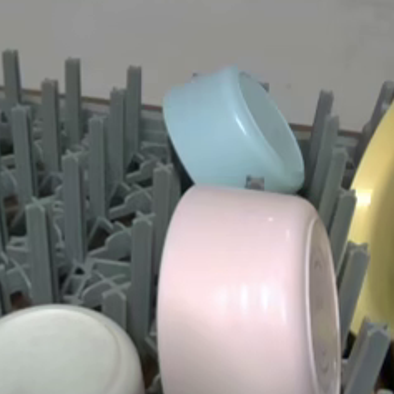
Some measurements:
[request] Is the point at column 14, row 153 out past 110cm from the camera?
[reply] nope
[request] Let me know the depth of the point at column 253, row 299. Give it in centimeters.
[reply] about 18.1cm
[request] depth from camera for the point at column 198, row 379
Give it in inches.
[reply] about 7.1in
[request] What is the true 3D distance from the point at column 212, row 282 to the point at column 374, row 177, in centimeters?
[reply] about 22.1cm
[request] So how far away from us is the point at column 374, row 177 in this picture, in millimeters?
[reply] about 365mm
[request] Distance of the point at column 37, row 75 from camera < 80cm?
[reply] yep
